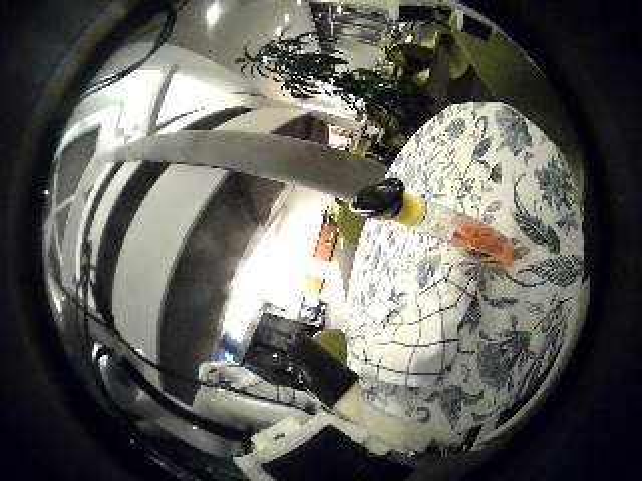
Query: Is it point [227, 217] or point [237, 265] that's closer to the camera? Answer in JSON.
Result: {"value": "point [227, 217]"}
Query: how far away is point [380, 241] from the camera in this shot
Measure in m. Answer in JSON.
Result: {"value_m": 0.61}
Query: Camera distance of point [227, 213]? Measure in m. Answer in JSON.
Result: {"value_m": 2.13}
Query: what is distance of point [418, 355] to the camera
Measure in m. Answer in JSON.
Result: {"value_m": 0.18}
